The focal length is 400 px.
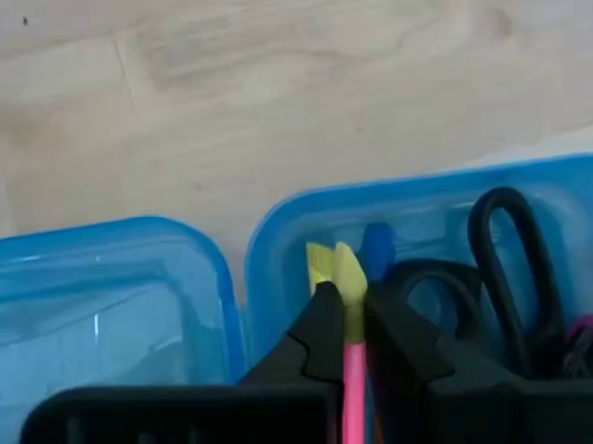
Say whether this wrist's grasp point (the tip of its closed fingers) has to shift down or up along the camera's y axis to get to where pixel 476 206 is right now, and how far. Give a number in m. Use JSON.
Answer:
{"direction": "up", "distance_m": 0.026}

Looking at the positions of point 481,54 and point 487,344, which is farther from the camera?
point 481,54

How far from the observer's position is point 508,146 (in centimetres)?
17.4

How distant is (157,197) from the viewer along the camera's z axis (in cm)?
16.8

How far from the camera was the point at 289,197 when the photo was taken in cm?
16.0

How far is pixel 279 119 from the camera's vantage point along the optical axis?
17.2 centimetres

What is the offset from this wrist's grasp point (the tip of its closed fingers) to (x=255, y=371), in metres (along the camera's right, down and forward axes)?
(-0.020, 0.003, -0.047)

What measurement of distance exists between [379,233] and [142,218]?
9.4cm

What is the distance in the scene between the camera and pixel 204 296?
16.0 cm

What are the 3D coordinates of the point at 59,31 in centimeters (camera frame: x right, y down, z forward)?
(-10.1, -8.1, 17.3)

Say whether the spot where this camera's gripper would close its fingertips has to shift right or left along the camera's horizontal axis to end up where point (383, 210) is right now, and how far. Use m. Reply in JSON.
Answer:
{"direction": "right", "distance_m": 0.022}

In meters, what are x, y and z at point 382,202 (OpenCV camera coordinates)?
(0.035, -0.008, 0.162)

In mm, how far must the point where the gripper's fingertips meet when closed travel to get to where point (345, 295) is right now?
9

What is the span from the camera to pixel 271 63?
0.175 metres

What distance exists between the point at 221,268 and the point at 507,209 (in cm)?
11.4

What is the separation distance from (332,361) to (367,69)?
14.5 centimetres

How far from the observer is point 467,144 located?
17.4cm

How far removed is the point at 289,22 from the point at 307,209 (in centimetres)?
8.4

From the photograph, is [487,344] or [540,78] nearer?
[487,344]

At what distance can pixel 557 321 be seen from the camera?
5.93 inches

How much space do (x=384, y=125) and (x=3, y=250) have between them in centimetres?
16.3

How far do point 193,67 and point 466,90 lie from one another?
4.74 inches

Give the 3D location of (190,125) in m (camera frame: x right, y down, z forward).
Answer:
(-0.045, -0.041, 0.171)

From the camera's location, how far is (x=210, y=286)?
16.0 cm
